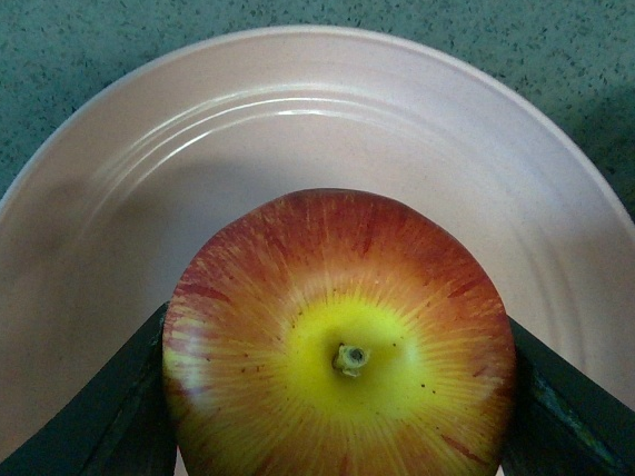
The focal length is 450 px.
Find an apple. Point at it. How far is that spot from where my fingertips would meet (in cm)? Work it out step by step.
Where the fingertips would meet: pixel (317, 309), depth: about 10.2 cm
Apple: pixel (337, 336), depth: about 7.4 cm
Ahead = object depth - fingertip depth = 7.4 - 10.2 = -2.8 cm
Right of the fingertips: about 0.1 cm
Down from the fingertips: about -0.1 cm
Distance = sqrt(ahead^2 + right^2 + down^2) = sqrt((-2.8)^2 + 0.1^2 + (-0.1)^2) = 2.8 cm
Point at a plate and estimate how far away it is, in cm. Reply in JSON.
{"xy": [113, 231], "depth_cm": 14.7}
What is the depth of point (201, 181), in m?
0.157
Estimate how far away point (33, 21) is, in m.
0.188
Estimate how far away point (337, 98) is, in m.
0.163
